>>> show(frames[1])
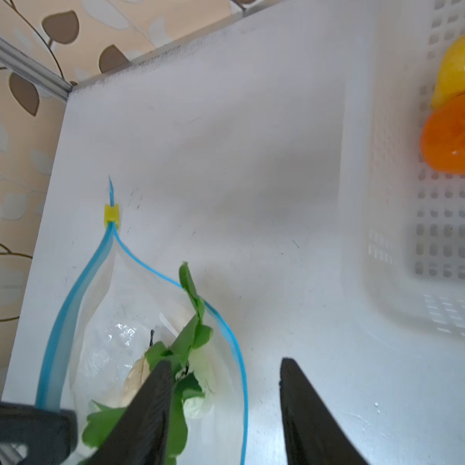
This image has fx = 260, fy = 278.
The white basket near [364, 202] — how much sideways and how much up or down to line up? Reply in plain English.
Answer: Move the gripper 9.1 cm right and 2.4 cm up.
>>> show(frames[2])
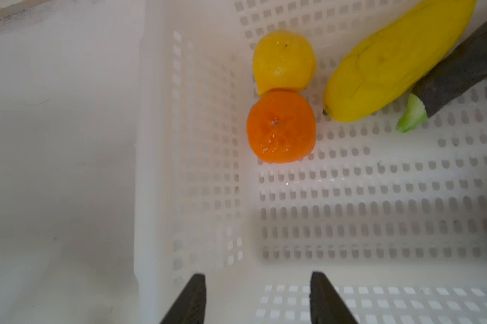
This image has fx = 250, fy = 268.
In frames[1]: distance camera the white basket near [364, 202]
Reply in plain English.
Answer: It's roughly 16.8 cm from the lens.
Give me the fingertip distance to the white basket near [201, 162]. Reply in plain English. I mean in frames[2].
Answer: I estimate 10.7 cm.
